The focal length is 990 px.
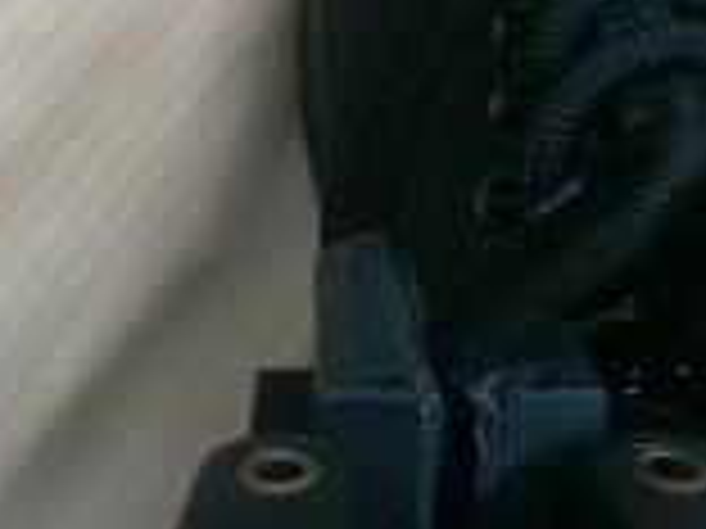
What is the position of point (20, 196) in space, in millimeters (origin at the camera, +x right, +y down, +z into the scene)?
(-63, -13, 186)

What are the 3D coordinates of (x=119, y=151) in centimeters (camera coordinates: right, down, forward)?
(-4.5, -2.2, 19.0)

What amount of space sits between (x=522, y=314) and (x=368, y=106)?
0.047m

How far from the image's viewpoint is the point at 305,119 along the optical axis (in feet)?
0.640

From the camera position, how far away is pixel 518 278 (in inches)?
3.59

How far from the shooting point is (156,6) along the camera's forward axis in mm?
199

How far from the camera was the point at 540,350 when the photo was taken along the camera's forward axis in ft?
0.283

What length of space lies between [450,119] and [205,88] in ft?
0.313

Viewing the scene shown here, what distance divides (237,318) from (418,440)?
10.7cm

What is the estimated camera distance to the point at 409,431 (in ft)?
0.261

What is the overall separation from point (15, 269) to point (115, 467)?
0.042 m

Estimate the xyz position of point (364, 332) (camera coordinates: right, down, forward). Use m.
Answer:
(0.001, 0.006, 0.088)

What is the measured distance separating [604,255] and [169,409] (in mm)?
107

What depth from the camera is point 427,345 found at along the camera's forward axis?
0.292ft

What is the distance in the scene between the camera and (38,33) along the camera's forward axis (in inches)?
7.66

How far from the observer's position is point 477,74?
10.9 centimetres

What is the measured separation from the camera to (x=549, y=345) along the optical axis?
0.087 m

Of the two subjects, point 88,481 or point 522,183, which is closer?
point 522,183
